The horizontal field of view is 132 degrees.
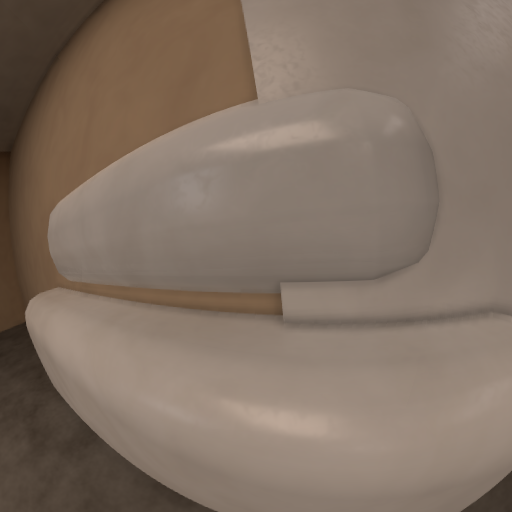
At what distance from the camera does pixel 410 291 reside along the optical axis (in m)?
0.377

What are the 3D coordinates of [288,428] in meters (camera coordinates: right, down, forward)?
(0.047, 0.248, 0.250)

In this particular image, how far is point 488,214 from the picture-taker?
0.904 feet

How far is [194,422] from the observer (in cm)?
29.3

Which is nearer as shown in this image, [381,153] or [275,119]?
[381,153]

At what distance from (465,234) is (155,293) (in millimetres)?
876

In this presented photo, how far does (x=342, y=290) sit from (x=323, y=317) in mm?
75

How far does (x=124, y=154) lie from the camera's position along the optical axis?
644mm

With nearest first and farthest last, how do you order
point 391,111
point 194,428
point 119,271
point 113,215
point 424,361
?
point 424,361, point 194,428, point 391,111, point 113,215, point 119,271

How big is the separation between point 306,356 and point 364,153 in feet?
1.183

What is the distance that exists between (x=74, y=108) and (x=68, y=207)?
0.664 metres

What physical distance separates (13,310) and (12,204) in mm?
1916

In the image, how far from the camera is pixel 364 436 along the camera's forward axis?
0.206 metres

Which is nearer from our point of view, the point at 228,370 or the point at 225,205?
the point at 228,370

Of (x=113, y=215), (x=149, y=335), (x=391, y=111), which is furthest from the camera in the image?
(x=113, y=215)

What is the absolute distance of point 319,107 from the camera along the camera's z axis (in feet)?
1.126

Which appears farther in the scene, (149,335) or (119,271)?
(119,271)

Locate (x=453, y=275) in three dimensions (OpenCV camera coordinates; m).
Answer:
(0.411, 0.041, 0.333)

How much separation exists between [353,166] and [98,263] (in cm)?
85.2

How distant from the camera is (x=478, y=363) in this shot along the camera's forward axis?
0.656 ft

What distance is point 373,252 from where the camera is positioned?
362mm

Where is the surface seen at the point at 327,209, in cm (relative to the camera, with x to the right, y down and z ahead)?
(12.2, -7.9, 35.9)

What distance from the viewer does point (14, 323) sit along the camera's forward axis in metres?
2.160
